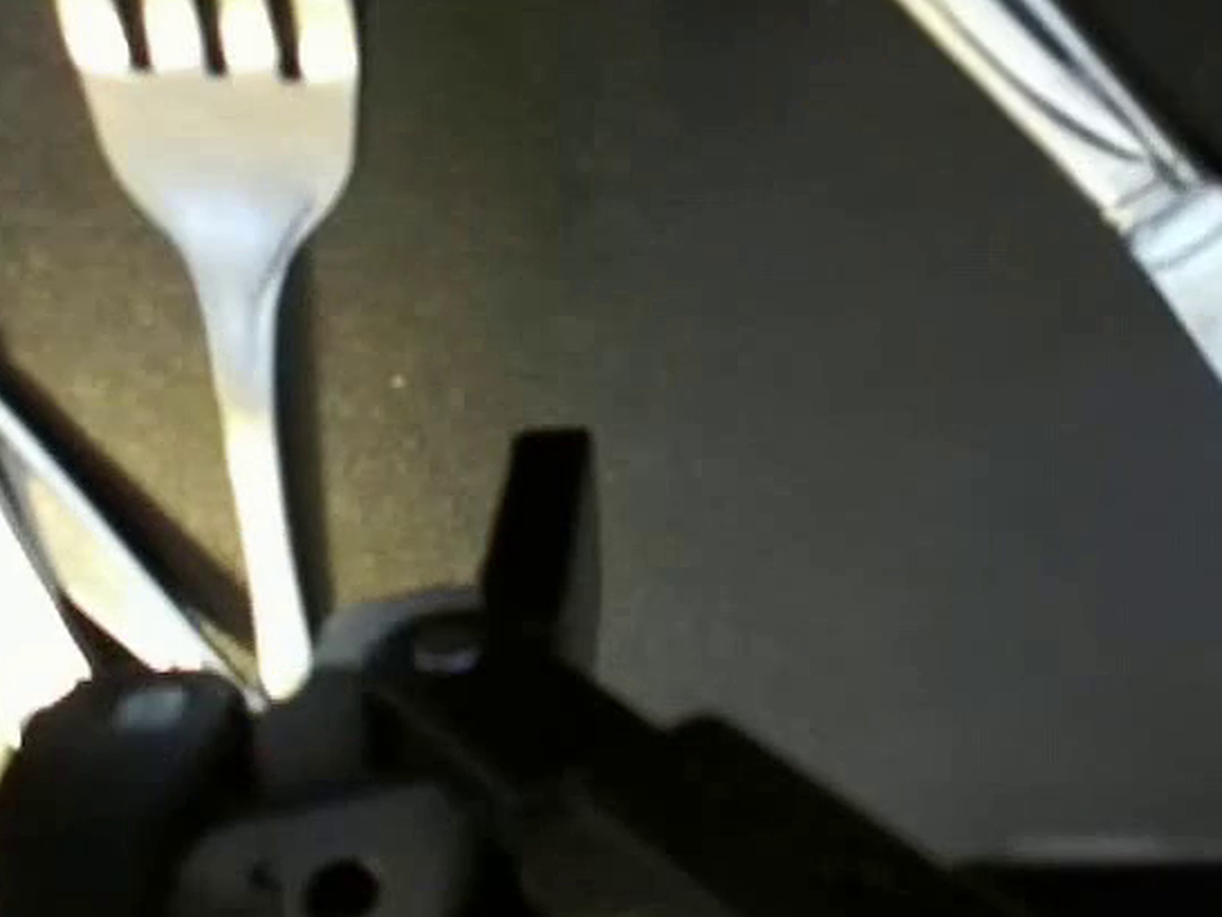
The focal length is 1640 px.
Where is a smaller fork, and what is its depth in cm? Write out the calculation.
Pixel: (225, 113)
Edge pixels: (120, 176), (355, 102)
Size in the image = √((355 - 120)² + (176 - 102)²) = 246 px
Real size ≈ 2.4 cm
Depth = focal length × real size / size in the image = 1640 × 2.4 / 246 = 16.0 cm
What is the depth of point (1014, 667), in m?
0.217
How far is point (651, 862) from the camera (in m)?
0.087
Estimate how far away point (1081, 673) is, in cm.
21.9
